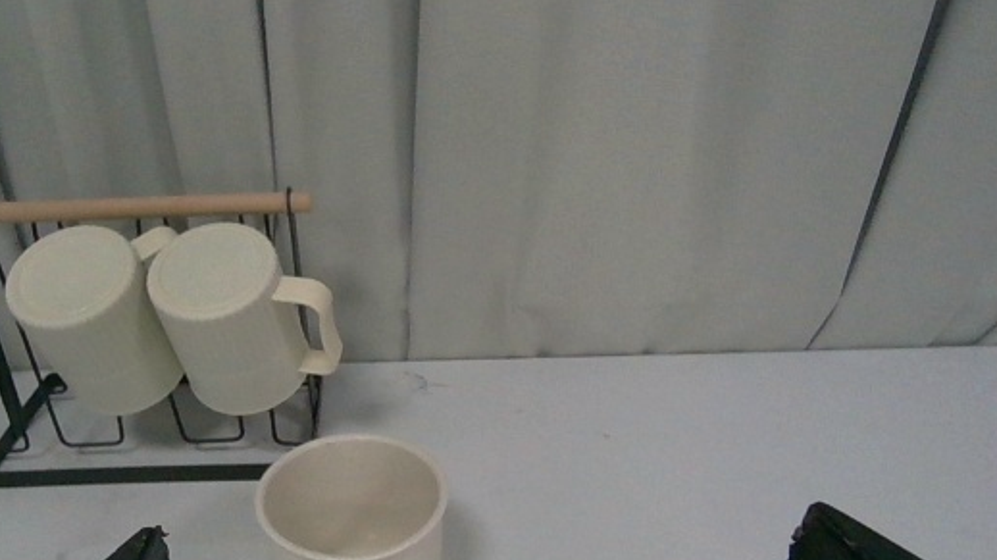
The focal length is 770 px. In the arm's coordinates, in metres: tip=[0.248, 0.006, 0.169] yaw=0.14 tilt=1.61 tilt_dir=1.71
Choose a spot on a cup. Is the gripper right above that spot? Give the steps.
Cup: pixel (351, 505)
Going straight down, the gripper lands: below the image
Error right in the image ≈ -0.037 m
Error up in the image ≈ 0.267 m
Image right, in the arm's axes = (cos(yaw), sin(yaw)) = (cos(0.14), sin(0.14)) = (0.990, 0.140)
Image up, in the arm's axes = (-sin(yaw), cos(yaw)) = (-0.140, 0.990)
Move = error right × image right + error up × image up = -0.037 × (0.990, 0.140) + 0.267 × (-0.140, 0.990) = (-0.074, 0.259) m
Goal = tip + move = (0.248, 0.006) + (-0.074, 0.259) = (0.174, 0.265) m
Distance to move = √((-0.074)² + 0.259²) = 0.269 m
Lined up (within 0.02 m)? 0.269 ≥ 0.02, so no
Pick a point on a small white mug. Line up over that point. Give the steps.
Small white mug: pixel (222, 293)
Going straight down, the gripper lands: below the image
Error right in the image ≈ -0.104 m
Error up in the image ≈ 0.314 m
Image right, in the arm's axes = (cos(yaw), sin(yaw)) = (cos(0.14), sin(0.14)) = (0.990, 0.140)
Image up, in the arm's axes = (-sin(yaw), cos(yaw)) = (-0.140, 0.990)
Move = error right × image right + error up × image up = -0.104 × (0.990, 0.140) + 0.314 × (-0.140, 0.990) = (-0.147, 0.296) m
Goal = tip + move = (0.248, 0.006) + (-0.147, 0.296) = (0.101, 0.302) m
Distance to move = √((-0.147)² + 0.296²) = 0.330 m
Lined up already (within 0.02 m)? 0.330 ≥ 0.02, so no
